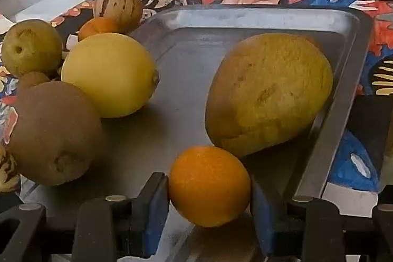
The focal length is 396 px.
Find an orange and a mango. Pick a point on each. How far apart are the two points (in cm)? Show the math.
Orange: pixel (208, 185), depth ~ 13.1 cm
Mango: pixel (268, 90), depth ~ 17.2 cm
Gap across the image ~ 4.1 cm
Depth gap = 17.2 - 13.1 = 4.1 cm
Total distance = sqrt(gap across the image**2 + depth gap**2) = sqrt(4.1**2 + 4.1**2) = 5.8 cm
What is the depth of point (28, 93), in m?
0.200
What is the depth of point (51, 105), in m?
0.191
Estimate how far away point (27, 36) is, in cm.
28.8
